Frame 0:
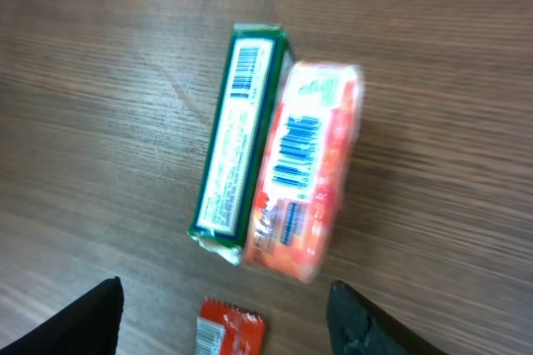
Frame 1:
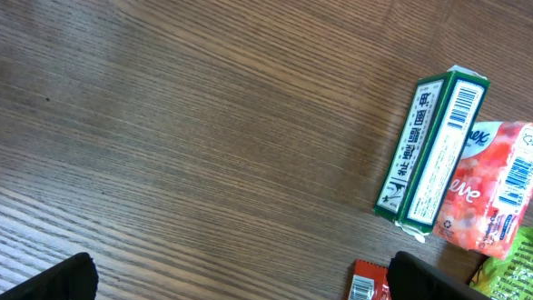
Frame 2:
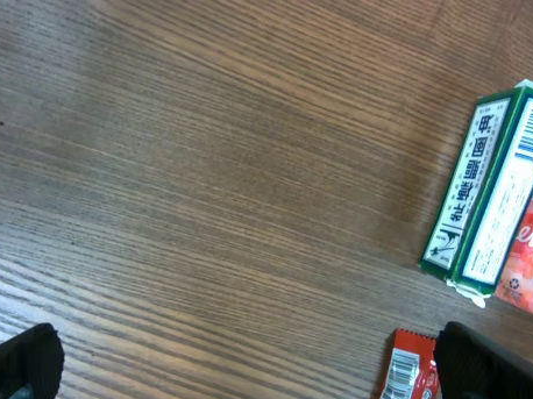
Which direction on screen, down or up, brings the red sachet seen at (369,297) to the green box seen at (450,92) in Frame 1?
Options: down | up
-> up
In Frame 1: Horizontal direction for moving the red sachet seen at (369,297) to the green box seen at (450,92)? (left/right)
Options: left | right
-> right
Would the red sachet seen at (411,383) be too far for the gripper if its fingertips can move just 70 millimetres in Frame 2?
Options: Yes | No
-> Yes
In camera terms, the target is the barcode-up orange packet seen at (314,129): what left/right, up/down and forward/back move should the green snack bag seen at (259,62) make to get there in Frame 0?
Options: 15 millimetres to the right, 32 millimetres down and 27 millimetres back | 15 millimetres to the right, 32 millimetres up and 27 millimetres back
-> 15 millimetres to the right, 32 millimetres down and 27 millimetres back
